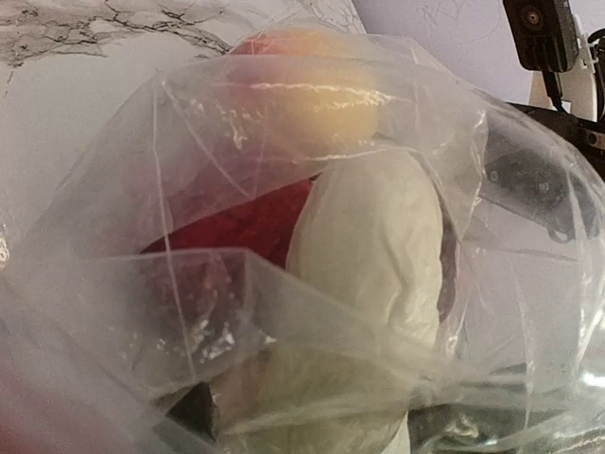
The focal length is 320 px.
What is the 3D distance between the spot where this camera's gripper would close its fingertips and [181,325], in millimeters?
56

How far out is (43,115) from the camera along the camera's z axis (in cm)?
9.1

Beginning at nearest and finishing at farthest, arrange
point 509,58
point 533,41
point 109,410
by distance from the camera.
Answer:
point 109,410
point 533,41
point 509,58

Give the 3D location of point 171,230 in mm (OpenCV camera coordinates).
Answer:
(-54, -1, 119)

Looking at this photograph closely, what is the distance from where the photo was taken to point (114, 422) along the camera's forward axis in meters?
0.09

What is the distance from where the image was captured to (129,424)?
0.10 metres

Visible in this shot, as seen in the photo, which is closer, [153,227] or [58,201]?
[58,201]

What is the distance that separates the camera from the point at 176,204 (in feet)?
0.40

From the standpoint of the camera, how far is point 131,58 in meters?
0.13

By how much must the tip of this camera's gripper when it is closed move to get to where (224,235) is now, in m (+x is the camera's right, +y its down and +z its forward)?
(-0.032, -0.052, 0.022)

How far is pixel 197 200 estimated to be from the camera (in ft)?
0.40

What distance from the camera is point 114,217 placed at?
11.3cm

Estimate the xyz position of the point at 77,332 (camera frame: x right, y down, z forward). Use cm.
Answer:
(-8.5, 3.6, 9.2)

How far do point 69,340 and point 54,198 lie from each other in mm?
53

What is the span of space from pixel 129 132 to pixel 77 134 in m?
0.03

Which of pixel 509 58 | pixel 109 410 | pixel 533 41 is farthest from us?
pixel 509 58

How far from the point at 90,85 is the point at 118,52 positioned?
27 millimetres

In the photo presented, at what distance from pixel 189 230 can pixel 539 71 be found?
0.22 m

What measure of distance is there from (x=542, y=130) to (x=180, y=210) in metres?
0.18

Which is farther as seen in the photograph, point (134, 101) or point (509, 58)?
point (509, 58)

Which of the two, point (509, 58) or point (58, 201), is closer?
point (58, 201)

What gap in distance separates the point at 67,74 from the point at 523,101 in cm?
59.9

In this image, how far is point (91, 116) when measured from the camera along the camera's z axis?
0.11 m

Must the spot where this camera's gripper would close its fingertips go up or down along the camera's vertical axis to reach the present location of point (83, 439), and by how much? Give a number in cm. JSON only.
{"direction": "down", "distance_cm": 2.3}

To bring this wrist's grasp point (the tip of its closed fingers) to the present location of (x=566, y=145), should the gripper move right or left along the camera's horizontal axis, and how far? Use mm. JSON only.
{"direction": "right", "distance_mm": 137}

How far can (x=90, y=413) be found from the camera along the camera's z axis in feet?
0.28

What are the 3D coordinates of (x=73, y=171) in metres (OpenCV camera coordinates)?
(-0.093, -0.024, 0.101)
